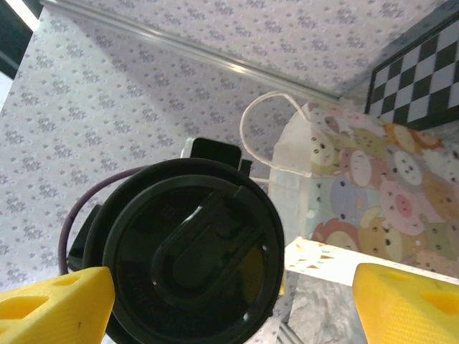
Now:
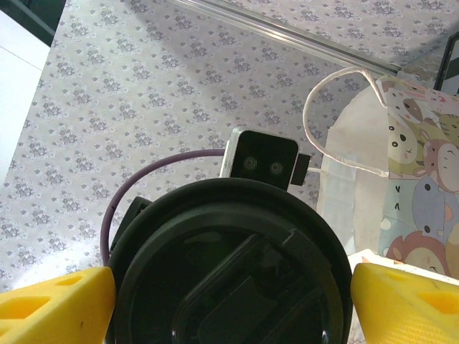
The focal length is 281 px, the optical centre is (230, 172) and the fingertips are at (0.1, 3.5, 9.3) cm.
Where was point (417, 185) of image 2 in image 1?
[333, 182]
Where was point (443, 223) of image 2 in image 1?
[355, 211]
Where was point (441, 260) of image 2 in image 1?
[354, 240]
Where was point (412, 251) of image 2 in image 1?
[331, 234]
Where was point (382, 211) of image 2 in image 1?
[307, 204]
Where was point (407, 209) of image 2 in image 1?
[326, 201]
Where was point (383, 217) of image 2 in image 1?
[308, 209]
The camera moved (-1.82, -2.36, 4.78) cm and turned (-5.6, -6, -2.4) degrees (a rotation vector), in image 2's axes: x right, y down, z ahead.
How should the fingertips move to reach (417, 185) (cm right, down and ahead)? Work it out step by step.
Same point in image 1: (333, 182)
Lens distortion: small
Corrected for the turn = (333, 182) rotated by (5.6, 6, 2.4) degrees = (368, 159)
Disparity in x = 368 - 417 = -49 px
Pixels from centre = 368 - 230 = 138 px
Depth = (focal length × move right - pixels from centre × move ahead) / disparity = (281 × (-1.82) - 138 × 4.78) / (-49) = (-511.42 - 659.64) / (-49) = -1171.06 / (-49) = 23.9 cm
Right of the camera ≈ 16.1 cm
Down from the camera ≈ 1.1 cm
Offset = (right, down, depth) - fingertips = (16.1, 1.1, 23.9) - (0.1, 3.5, 9.3) = (16.0, -2.4, 14.6) cm
Would the fingertips close on that exact spot? no
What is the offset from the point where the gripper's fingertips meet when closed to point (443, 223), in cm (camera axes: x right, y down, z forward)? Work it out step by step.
Same point in image 1: (355, 211)
Lens distortion: small
Corrected for the turn = (355, 211) rotated by (5.6, 6, 2.4) degrees = (389, 191)
Disparity in x = 389 - 443 = -54 px
Pixels from centre = 389 - 230 = 159 px
Depth = (focal length × move right - pixels from centre × move ahead) / disparity = (281 × (-1.82) - 159 × 4.78) / (-54) = (-511.42 - 760.02) / (-54) = -1271.44 / (-54) = 23.5 cm
Right of the camera ≈ 18.1 cm
Down from the camera ≈ 4.3 cm
Offset = (right, down, depth) - fingertips = (18.1, 4.3, 23.5) - (0.1, 3.5, 9.3) = (18.0, 0.8, 14.2) cm
Would the fingertips close on that exact spot? no
